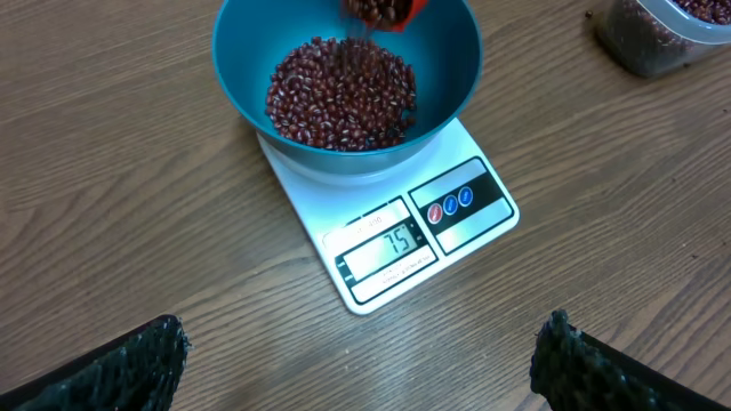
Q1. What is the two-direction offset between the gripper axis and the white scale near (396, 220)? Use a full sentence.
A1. To line the gripper up with the white scale near (396, 220) in its own frame, it should move 2.2 centimetres right and 5.8 centimetres down.

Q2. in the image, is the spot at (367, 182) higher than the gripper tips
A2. Yes.

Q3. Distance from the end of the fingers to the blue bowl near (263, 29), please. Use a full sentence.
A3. The straight-line distance between the gripper tips and the blue bowl near (263, 29) is 24.6 centimetres.

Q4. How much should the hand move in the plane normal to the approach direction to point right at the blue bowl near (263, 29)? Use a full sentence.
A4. The in-plane displacement from the gripper axis to the blue bowl near (263, 29) amounts to 7.4 centimetres left and 7.0 centimetres up.

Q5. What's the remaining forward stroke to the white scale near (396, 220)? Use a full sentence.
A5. The axial distance from the jaws to the white scale near (396, 220) is 17.1 centimetres.

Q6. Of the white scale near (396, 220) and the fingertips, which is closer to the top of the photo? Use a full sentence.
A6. The white scale near (396, 220) is closer to the top edge than the fingertips.

